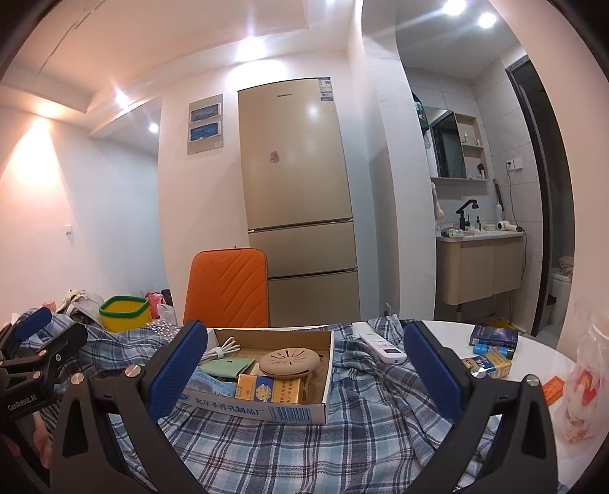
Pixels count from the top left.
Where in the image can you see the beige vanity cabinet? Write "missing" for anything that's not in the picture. (482, 266)
